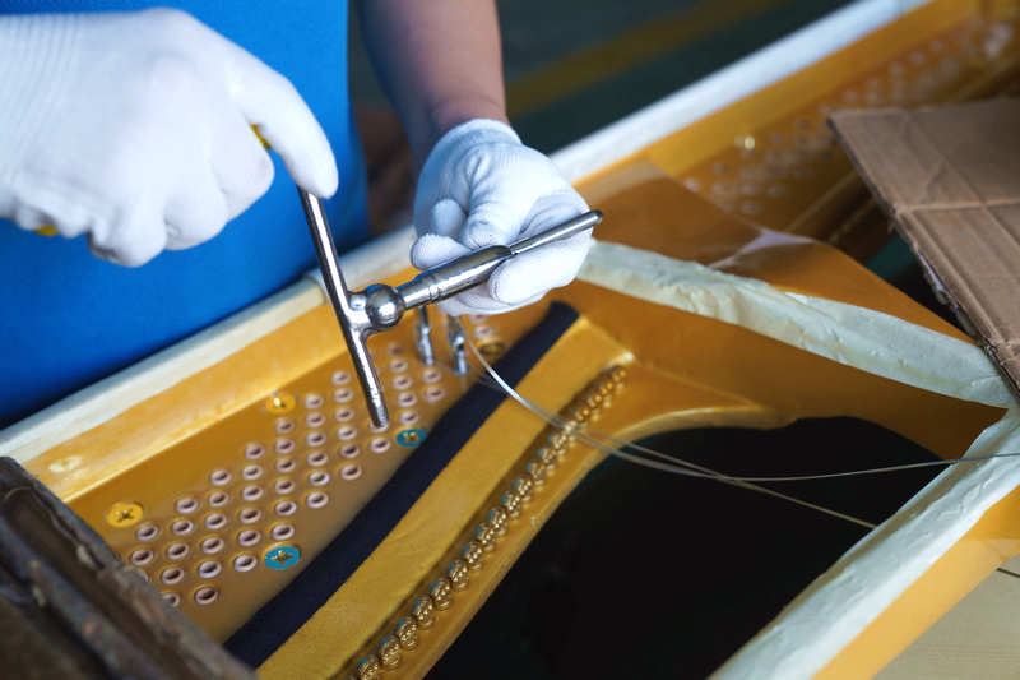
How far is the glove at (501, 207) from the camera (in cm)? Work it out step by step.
Edges: (487, 118), (487, 316)
Physical size: about 11.1 cm
Size in the image = 316 - 118 = 198 px
Focal length: about 1390 px
Distance = focal length * physical size / size in the image = 1390 * 11.1 / 198 = 77.9 cm
